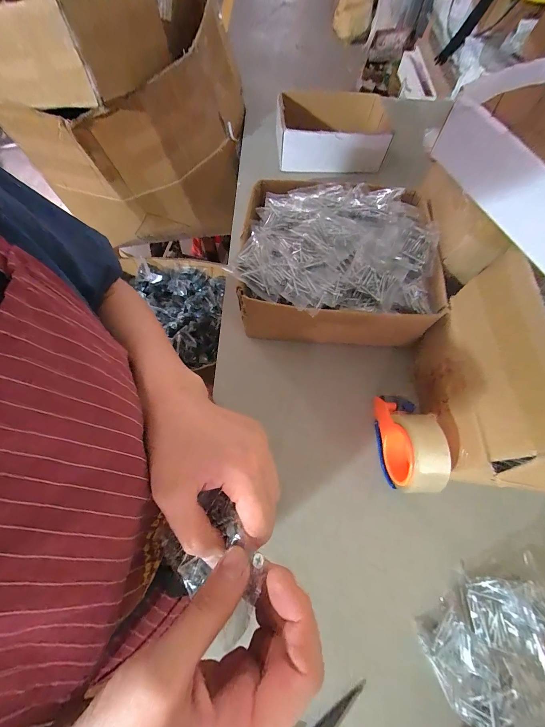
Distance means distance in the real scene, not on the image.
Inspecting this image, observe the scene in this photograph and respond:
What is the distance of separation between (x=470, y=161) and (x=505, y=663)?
1.897ft

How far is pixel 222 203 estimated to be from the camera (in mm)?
814

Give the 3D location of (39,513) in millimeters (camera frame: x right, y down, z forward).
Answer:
(-121, 78, 150)

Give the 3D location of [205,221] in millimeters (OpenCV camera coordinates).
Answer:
(-201, -427, 871)

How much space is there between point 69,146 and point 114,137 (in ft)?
0.307

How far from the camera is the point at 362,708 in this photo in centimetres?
33.9

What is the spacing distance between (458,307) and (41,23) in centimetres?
78.5

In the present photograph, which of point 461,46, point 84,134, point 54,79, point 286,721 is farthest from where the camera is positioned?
point 461,46

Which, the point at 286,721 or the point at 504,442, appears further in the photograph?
the point at 504,442

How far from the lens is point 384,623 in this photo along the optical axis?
14.30 inches

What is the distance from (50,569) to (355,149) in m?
0.835

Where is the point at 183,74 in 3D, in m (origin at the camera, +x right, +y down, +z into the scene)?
(-0.178, -0.581, 0.581)

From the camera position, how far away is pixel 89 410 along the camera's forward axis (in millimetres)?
170

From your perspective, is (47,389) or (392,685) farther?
(392,685)

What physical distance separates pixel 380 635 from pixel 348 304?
1.413 feet

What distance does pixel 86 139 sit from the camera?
584 millimetres

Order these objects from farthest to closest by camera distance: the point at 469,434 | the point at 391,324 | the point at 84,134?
the point at 84,134 > the point at 391,324 > the point at 469,434

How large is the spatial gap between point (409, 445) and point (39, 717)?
0.390 m

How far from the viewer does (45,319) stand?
0.549 feet

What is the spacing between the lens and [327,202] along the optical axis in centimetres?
47.8

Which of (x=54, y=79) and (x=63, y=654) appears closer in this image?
(x=63, y=654)

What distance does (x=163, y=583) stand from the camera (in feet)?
0.880

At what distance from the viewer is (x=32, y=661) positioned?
0.148 meters
